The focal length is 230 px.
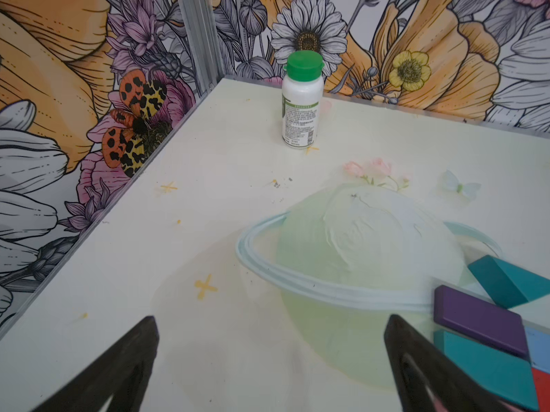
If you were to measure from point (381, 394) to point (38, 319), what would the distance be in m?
0.31

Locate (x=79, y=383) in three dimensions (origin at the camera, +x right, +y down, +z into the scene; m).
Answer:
(-0.053, 0.046, 0.064)

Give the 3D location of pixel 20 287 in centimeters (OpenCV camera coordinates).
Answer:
(-26.8, 8.0, 24.4)

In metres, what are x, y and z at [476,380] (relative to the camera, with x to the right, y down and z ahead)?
(0.150, 0.121, 0.176)

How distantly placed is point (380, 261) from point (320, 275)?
6.5cm

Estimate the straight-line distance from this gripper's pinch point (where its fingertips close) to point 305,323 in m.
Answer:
0.13

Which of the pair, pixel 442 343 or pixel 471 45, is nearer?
pixel 442 343

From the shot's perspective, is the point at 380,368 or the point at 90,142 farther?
the point at 90,142

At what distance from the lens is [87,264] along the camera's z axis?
248 mm

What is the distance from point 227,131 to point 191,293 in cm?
22.5

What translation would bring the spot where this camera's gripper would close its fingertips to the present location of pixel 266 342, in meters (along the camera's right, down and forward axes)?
(-0.007, 0.063, 0.108)

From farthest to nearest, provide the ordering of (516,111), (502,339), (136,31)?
1. (516,111)
2. (136,31)
3. (502,339)

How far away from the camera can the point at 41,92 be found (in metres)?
0.22

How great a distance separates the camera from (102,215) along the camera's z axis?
28.3 cm

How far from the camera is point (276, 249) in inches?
9.85

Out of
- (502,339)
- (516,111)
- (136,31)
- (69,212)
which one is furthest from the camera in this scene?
(516,111)

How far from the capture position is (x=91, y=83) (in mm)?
265

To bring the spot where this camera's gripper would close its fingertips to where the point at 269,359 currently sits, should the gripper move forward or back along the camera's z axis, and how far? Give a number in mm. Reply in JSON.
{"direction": "forward", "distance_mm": 101}

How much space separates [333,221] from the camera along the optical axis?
0.880ft

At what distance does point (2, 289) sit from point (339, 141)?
16.37 inches

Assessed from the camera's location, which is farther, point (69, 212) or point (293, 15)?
point (293, 15)

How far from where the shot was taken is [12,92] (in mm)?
202

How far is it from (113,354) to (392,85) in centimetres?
45.6

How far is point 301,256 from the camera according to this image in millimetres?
245

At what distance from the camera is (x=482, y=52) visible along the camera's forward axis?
311mm

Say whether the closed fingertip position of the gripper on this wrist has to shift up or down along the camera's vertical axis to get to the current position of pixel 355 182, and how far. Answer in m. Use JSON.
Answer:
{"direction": "up", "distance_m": 0.076}

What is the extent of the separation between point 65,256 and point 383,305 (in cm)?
36.1
